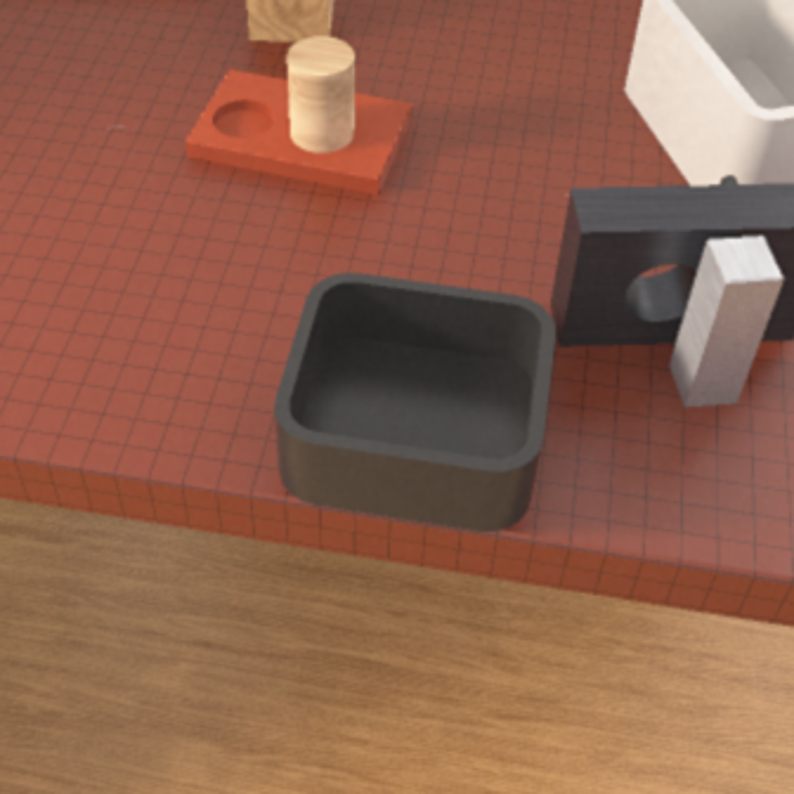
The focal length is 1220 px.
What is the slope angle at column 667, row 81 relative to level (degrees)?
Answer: 90
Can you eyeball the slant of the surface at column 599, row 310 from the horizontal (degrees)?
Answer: 90
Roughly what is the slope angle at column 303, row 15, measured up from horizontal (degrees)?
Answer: 90
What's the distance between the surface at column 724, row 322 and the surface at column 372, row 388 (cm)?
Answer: 13
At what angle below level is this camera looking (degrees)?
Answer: 50
